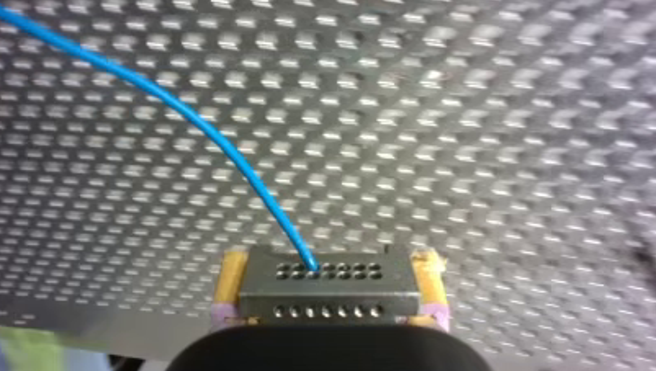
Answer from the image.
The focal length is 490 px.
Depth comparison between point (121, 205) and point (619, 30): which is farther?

point (121, 205)

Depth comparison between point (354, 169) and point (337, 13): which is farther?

point (354, 169)

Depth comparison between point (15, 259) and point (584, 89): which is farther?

point (15, 259)

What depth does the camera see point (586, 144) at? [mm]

~234 mm

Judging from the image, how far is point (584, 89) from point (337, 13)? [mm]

~114 mm

